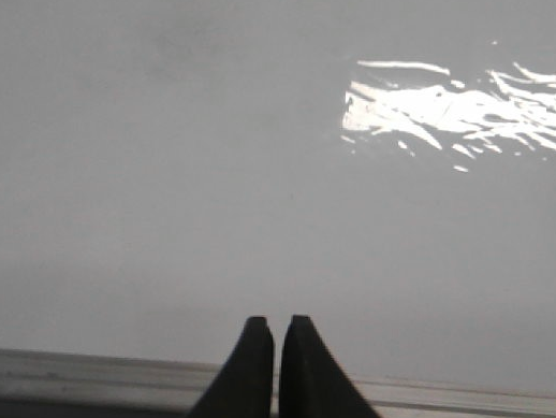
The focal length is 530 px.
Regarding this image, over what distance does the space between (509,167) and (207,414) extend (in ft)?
0.690

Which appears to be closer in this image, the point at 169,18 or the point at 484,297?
the point at 484,297

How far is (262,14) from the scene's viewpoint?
0.266 meters

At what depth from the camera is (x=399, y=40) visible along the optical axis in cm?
26.2

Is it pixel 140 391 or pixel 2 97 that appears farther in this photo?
pixel 2 97

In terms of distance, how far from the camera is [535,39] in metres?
0.261

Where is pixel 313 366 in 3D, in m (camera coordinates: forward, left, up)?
(0.090, -0.006, -0.027)

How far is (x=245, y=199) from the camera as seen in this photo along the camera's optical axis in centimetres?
24.2

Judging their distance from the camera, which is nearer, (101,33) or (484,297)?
(484,297)

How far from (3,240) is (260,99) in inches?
5.22

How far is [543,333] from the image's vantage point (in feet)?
0.742

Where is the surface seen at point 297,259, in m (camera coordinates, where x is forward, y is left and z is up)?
(0.235, -0.009, -0.022)

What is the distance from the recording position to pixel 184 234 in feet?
0.782

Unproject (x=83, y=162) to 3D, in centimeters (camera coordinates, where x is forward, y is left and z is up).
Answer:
(24.7, 9.1, 2.2)

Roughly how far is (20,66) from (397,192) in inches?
7.52

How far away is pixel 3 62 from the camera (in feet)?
0.853

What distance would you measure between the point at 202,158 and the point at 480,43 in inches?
5.79

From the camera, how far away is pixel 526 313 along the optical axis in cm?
22.8

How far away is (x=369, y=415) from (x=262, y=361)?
2.2 cm

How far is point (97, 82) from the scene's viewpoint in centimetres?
25.7
